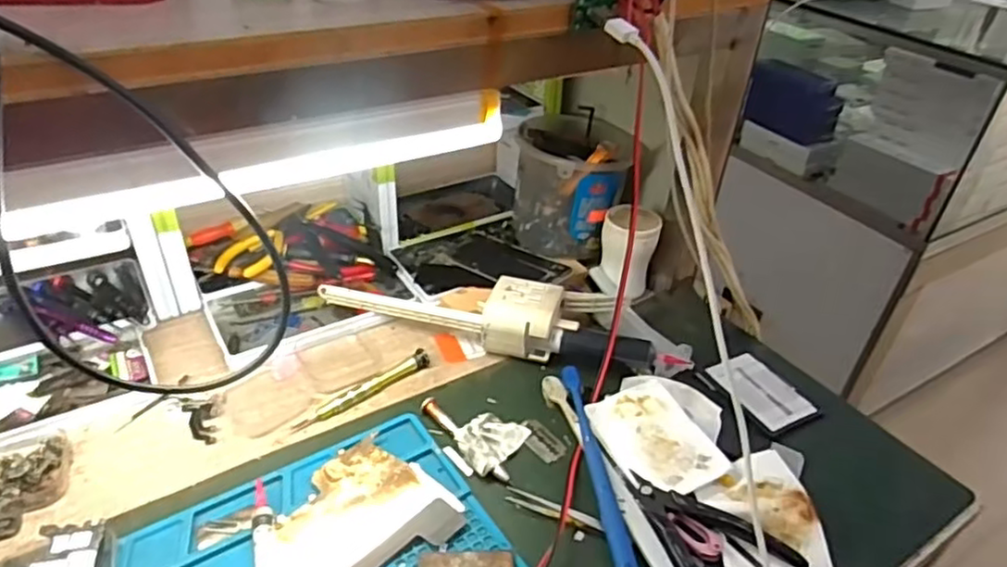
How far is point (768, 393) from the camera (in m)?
0.56
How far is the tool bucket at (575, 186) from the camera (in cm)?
71.2
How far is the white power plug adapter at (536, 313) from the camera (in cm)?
59.4
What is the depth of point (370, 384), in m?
0.54
